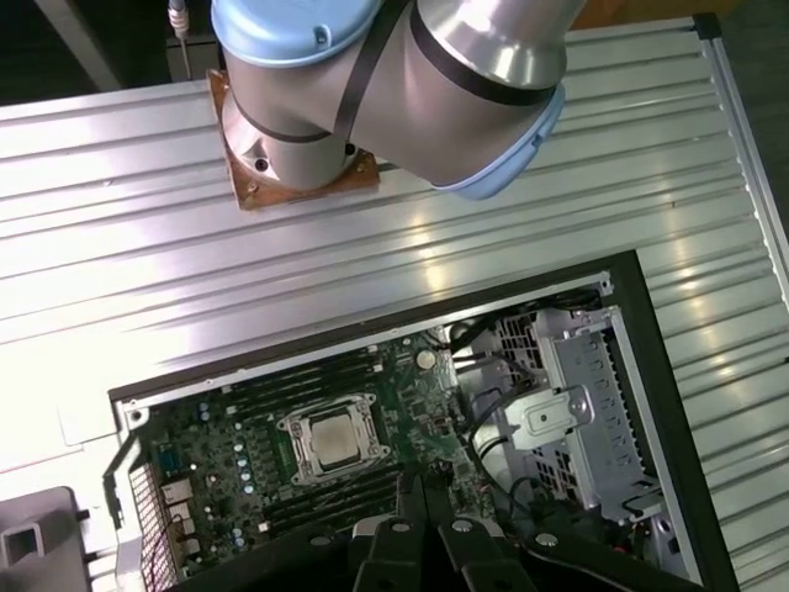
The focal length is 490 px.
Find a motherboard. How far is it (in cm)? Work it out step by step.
Pixel: (269, 455)
Opposite edges: (163, 503), (466, 420)
Apparent size = √((466 - 163)² + (503 - 420)²) = 314 px
Physical size ≈ 30.6 cm
Depth = focal length × physical size / apparent size = 490 × 30.6 / 314 = 47.8 cm
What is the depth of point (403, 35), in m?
0.29
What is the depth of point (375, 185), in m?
0.56
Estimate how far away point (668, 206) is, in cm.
64.0
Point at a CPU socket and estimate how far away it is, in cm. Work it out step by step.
Pixel: (335, 440)
Opposite edges: (294, 449), (374, 427)
Apparent size = √((374 - 294)² + (449 - 427)²) = 83 px
Physical size ≈ 8.3 cm
Depth = focal length × physical size / apparent size = 490 × 8.3 / 83 = 49.0 cm
